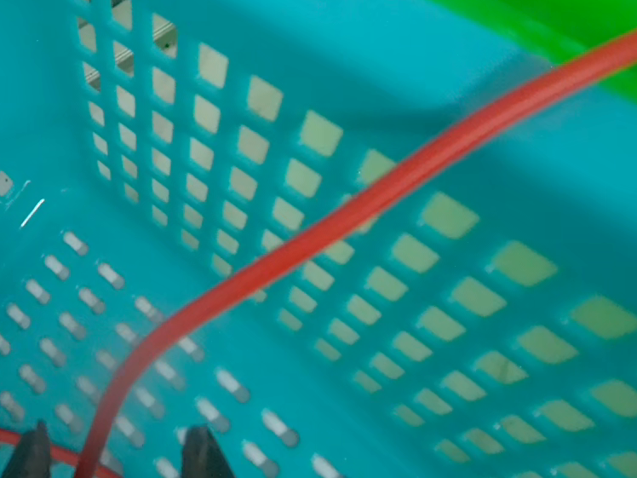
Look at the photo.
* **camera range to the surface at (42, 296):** 16 centimeters
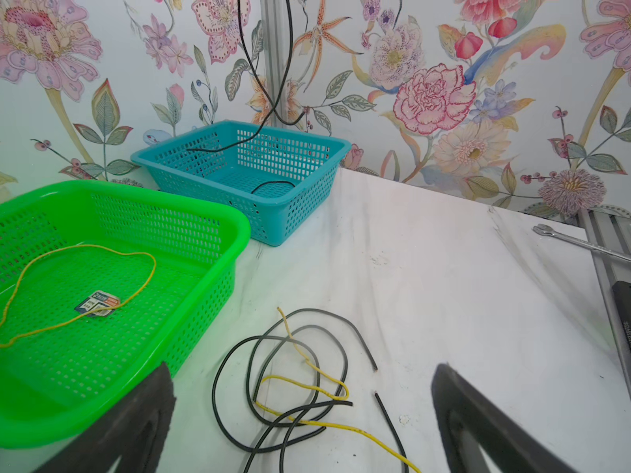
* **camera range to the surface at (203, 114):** 60 centimeters
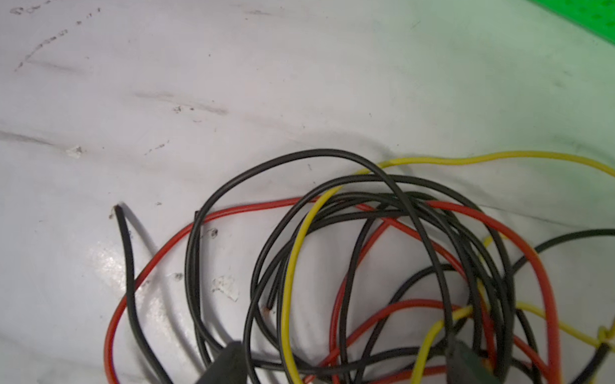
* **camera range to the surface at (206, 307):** 16 centimeters
